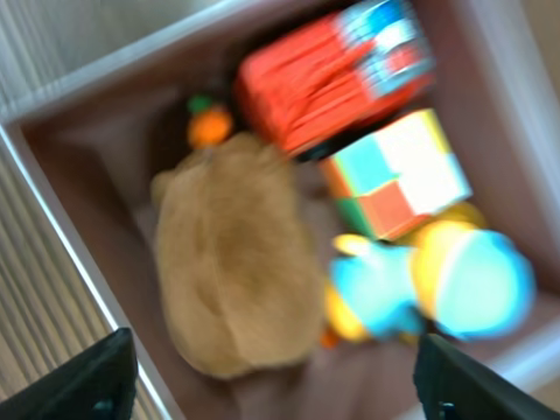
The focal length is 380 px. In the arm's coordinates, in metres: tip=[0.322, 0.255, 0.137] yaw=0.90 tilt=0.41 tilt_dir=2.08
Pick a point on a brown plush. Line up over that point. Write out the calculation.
Brown plush: at (242, 275)
Spot straight below the gripper: (258, 283)
Error right in the picture ≈ -0.007 m
Error up in the picture ≈ 0.004 m
Picture right, in the arm's axes = (cos(yaw), sin(yaw)) = (cos(0.90), sin(0.90)) = (0.622, 0.783)
Picture up, in the arm's axes = (-sin(yaw), cos(yaw)) = (-0.783, 0.622)
Move = error right · picture right + error up · picture up = -0.007 · (0.622, 0.783) + 0.004 · (-0.783, 0.622) = (-0.007, -0.003) m
Target = tip + move = (0.322, 0.255) + (-0.007, -0.003) = (0.315, 0.252) m
Length of the move = √((-0.007)² + (-0.003)²) = 0.008 m
Lined up before the move (within 0.02 m)? 0.008 < 0.02, so yes
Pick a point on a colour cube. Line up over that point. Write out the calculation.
Colour cube: at (394, 174)
Spot straight below the gripper: (258, 283)
Error right in the picture ≈ 0.075 m
Error up in the picture ≈ 0.048 m
Picture right, in the arm's axes = (cos(yaw), sin(yaw)) = (cos(0.90), sin(0.90)) = (0.622, 0.783)
Picture up, in the arm's axes = (-sin(yaw), cos(yaw)) = (-0.783, 0.622)
Move = error right · picture right + error up · picture up = 0.075 · (0.622, 0.783) + 0.048 · (-0.783, 0.622) = (0.009, 0.089) m
Target = tip + move = (0.322, 0.255) + (0.009, 0.089) = (0.331, 0.344) m
Length of the move = √(0.009² + 0.089²) = 0.089 m
Lined up before the move (within 0.02 m)? 0.089 ≥ 0.02, so no
